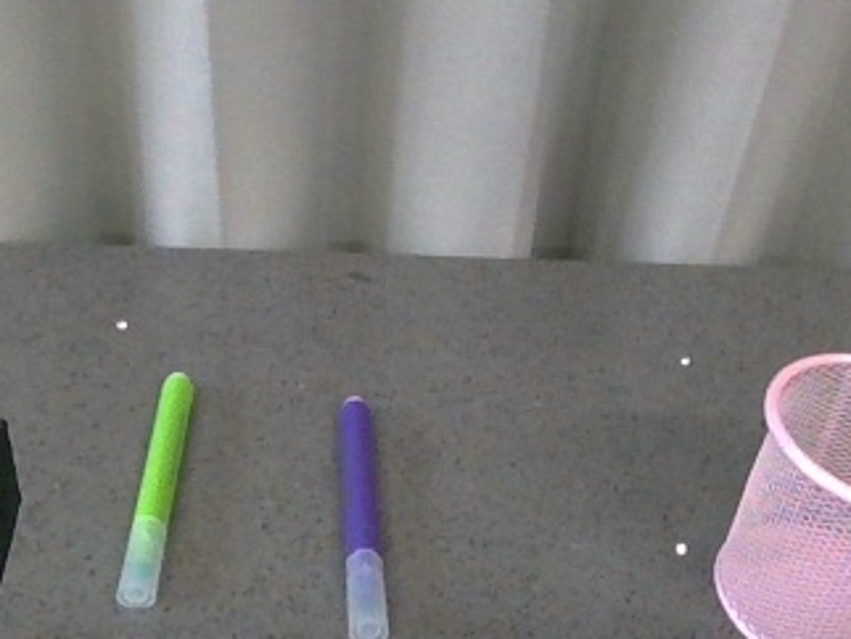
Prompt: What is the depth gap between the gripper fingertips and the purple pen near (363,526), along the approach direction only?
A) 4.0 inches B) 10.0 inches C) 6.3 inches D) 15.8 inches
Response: B) 10.0 inches

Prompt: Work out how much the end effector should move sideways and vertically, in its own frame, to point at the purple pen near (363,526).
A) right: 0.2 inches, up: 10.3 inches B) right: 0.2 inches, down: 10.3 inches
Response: B) right: 0.2 inches, down: 10.3 inches

